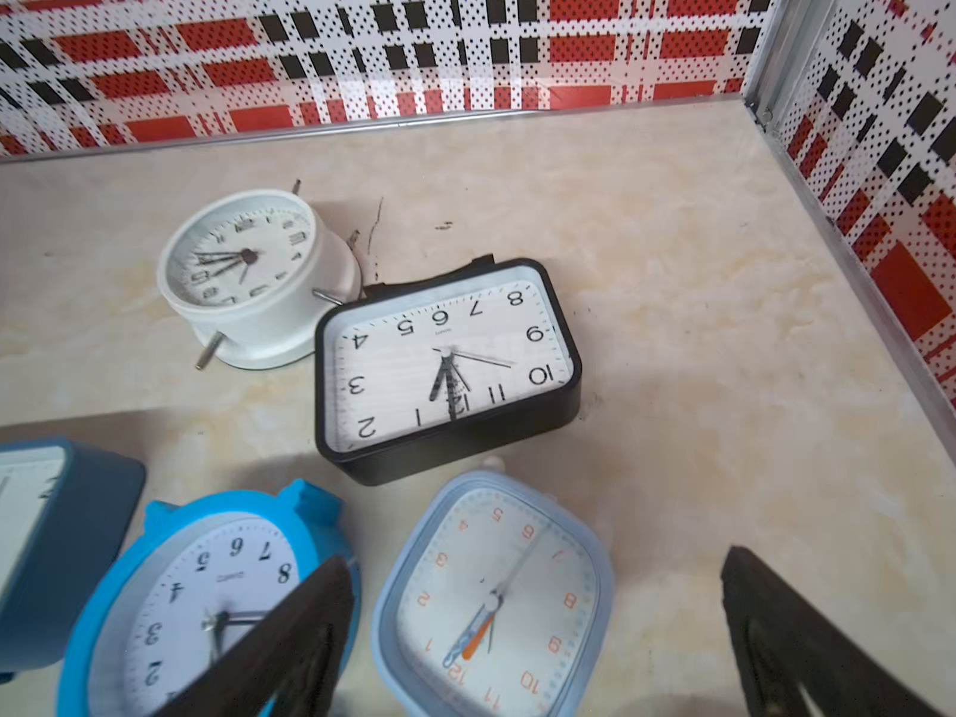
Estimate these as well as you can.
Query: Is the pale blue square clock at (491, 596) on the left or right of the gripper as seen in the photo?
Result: Left
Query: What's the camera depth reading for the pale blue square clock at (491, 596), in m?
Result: Around 0.172 meters
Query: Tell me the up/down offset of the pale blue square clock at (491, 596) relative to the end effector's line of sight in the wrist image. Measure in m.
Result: 0.076 meters down
